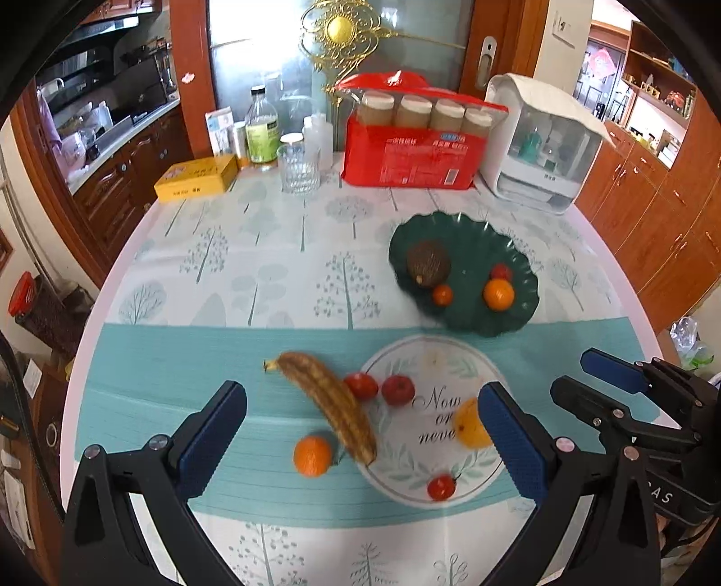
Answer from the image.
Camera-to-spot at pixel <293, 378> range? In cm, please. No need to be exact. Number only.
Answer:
26
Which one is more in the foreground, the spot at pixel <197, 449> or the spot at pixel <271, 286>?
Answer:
spot at pixel <197, 449>
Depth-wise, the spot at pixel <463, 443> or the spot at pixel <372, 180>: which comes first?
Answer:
spot at pixel <463, 443>
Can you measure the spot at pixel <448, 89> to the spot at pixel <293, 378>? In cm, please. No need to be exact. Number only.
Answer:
72
